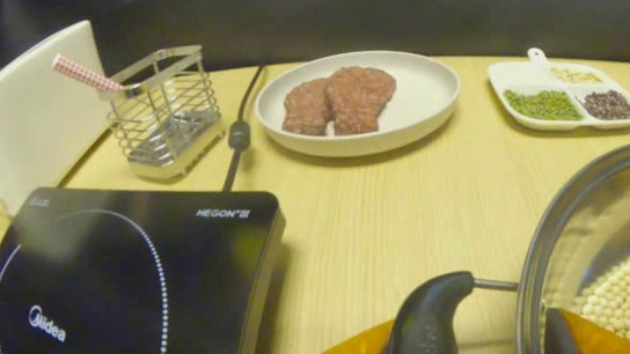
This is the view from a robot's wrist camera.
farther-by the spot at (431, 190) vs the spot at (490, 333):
4.0 inches
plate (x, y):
(425, 102)
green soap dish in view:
no
